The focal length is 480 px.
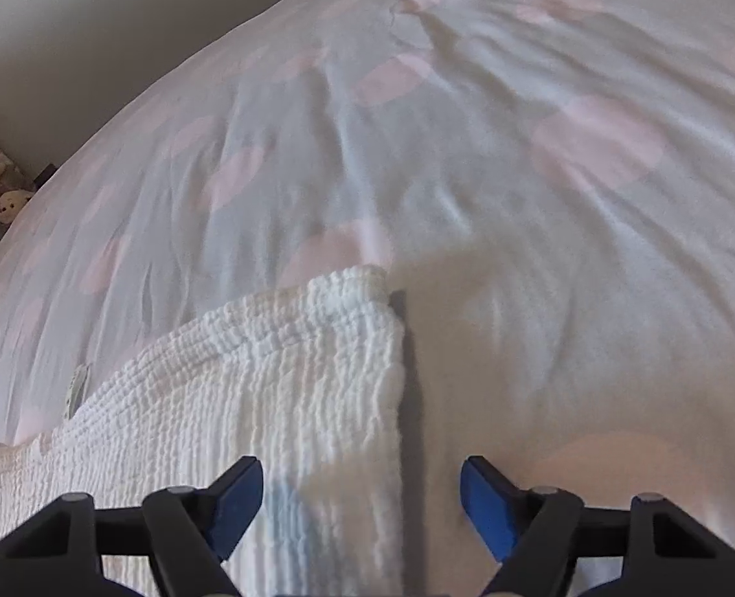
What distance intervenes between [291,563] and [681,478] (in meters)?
0.129

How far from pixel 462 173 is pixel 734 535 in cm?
20.2

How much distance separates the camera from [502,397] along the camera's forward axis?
0.162 meters

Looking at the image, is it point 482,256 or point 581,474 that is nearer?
point 581,474

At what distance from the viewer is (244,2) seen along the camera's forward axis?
4.713ft

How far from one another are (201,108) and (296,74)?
0.169m

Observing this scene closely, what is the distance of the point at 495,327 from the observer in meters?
0.180

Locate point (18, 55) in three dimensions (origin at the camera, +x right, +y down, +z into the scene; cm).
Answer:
(-132.8, -99.3, 134.9)

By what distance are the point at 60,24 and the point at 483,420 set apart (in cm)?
197.5

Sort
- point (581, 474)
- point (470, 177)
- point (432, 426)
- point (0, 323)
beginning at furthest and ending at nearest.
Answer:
1. point (0, 323)
2. point (470, 177)
3. point (432, 426)
4. point (581, 474)

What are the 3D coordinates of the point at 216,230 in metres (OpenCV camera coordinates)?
(-0.106, -0.049, 0.331)

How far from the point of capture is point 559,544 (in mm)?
69

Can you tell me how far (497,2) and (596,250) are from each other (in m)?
0.306

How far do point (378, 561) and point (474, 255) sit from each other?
12.9 centimetres

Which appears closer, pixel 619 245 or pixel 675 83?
pixel 619 245

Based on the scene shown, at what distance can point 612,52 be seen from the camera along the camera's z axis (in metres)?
0.249

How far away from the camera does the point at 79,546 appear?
0.201 ft

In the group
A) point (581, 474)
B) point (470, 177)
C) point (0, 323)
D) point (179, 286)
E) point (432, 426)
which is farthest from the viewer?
point (0, 323)

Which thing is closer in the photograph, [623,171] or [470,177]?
[623,171]

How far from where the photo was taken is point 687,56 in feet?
0.720

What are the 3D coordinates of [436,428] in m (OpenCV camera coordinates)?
(0.024, 0.045, 0.167)

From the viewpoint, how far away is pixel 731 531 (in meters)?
0.099

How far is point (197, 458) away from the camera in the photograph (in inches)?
7.85
